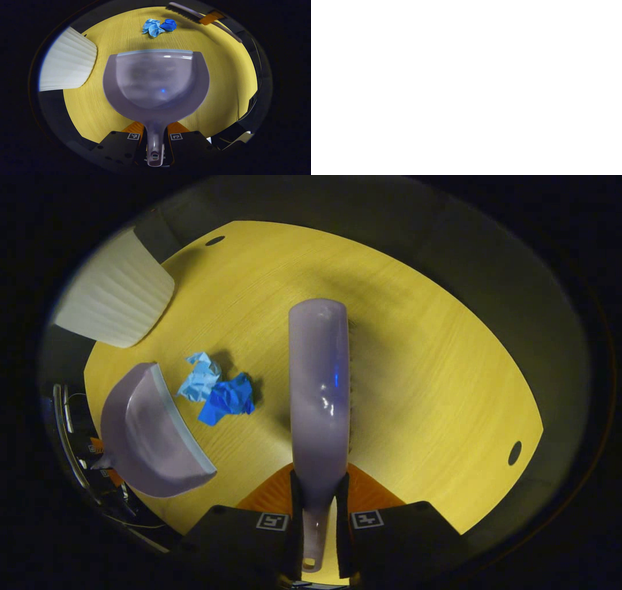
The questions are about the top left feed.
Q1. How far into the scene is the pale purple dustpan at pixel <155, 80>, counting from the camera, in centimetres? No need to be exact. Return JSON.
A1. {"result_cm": 16}

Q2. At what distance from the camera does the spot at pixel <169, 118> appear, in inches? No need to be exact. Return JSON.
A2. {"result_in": 5}

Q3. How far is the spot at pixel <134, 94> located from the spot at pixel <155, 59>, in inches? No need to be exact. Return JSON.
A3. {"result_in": 4}

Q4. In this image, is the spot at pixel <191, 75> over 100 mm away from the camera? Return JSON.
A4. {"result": true}

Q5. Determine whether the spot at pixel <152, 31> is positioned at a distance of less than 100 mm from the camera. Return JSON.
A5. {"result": false}

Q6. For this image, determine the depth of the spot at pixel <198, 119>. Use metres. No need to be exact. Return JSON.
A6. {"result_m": 0.18}

